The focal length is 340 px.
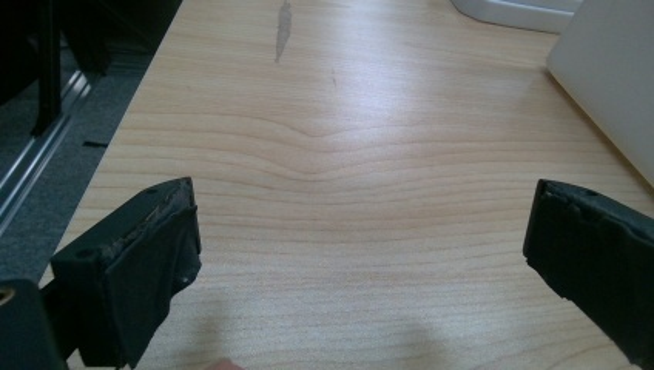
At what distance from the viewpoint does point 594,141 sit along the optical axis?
209 millimetres

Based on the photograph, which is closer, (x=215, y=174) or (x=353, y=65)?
(x=215, y=174)

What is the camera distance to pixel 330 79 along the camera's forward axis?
0.21 metres

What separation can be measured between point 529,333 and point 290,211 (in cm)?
10.2

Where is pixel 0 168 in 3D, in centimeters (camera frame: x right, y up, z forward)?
(-80.6, 4.1, 82.2)

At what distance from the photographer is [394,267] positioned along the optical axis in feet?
0.43

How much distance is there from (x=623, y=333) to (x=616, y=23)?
21.7 cm

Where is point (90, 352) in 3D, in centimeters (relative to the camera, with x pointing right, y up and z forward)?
(-4.3, -3.0, 6.0)

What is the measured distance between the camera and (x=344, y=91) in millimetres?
204

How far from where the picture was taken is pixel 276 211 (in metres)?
0.14

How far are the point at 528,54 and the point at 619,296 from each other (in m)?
0.27

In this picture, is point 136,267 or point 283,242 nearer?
point 136,267

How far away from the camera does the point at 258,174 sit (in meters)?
0.15

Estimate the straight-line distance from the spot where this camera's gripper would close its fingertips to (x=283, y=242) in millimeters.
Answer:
40

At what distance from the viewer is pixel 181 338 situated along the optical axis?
0.11 m

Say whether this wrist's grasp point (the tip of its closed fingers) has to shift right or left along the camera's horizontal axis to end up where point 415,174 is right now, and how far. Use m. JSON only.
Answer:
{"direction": "right", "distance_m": 0.034}

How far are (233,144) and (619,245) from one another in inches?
5.73

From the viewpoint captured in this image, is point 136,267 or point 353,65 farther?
point 353,65

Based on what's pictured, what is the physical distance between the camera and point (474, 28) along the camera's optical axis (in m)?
0.29

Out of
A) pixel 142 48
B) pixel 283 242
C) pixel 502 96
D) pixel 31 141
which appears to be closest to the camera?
pixel 283 242

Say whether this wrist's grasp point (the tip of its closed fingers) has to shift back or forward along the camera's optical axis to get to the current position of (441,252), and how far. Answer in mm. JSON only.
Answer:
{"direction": "forward", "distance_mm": 28}

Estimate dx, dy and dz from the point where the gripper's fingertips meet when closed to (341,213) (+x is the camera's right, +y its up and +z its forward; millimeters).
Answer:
(-4, -10, 34)

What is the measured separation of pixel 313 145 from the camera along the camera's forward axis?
17.0 centimetres

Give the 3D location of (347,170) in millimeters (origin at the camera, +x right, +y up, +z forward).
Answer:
(10, 7, 162)

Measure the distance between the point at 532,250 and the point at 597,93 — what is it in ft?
0.62

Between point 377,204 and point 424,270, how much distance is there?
35 millimetres

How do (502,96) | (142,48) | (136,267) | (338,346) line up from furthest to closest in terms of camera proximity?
1. (142,48)
2. (502,96)
3. (338,346)
4. (136,267)
